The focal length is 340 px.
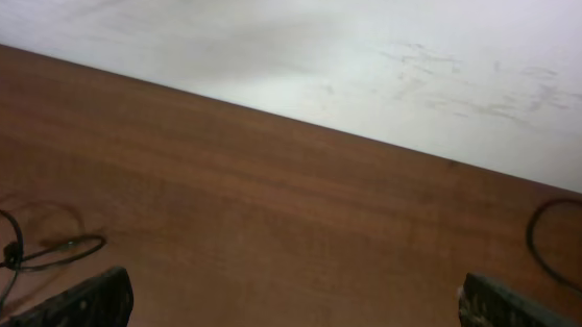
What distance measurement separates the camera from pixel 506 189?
0.50 m

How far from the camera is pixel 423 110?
0.43m

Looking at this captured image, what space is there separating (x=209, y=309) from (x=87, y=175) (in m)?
0.27

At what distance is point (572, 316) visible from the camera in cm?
42.9

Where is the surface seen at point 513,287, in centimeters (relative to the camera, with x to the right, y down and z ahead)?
(29.9, 16.7, 44.3)

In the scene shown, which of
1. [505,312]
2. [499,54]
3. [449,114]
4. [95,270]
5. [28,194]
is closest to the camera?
[505,312]

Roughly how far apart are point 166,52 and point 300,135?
9.00 inches

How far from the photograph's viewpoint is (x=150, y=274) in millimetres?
452

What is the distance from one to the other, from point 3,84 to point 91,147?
20.7cm

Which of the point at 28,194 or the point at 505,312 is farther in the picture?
the point at 28,194

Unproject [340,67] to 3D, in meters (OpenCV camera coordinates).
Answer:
(0.059, -0.114, 0.400)

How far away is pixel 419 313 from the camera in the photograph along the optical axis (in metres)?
0.43

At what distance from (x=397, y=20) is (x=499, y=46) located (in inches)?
3.80

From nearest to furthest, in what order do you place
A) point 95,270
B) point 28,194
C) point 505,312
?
point 505,312, point 95,270, point 28,194

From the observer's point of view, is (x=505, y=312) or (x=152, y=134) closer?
(x=505, y=312)

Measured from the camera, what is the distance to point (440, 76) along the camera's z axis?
36.4cm

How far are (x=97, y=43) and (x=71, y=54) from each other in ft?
0.32

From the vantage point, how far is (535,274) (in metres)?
0.45

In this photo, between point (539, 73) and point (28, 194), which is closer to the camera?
point (539, 73)

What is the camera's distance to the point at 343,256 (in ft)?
1.51

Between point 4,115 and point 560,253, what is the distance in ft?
2.84

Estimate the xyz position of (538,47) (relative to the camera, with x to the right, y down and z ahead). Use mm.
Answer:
(222, -104, 295)

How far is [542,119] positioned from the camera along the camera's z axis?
376 millimetres
